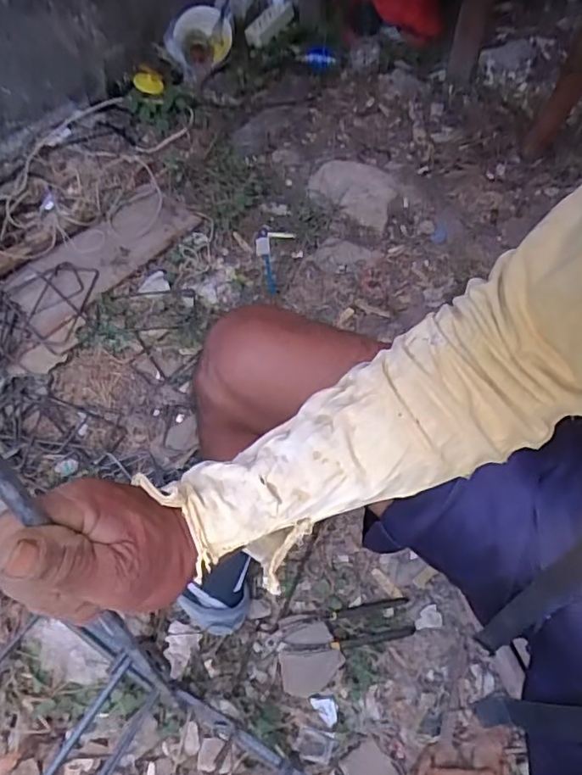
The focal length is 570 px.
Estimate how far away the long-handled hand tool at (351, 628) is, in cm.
77.3
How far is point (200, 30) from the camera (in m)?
1.480
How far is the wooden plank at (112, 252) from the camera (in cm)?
117.3
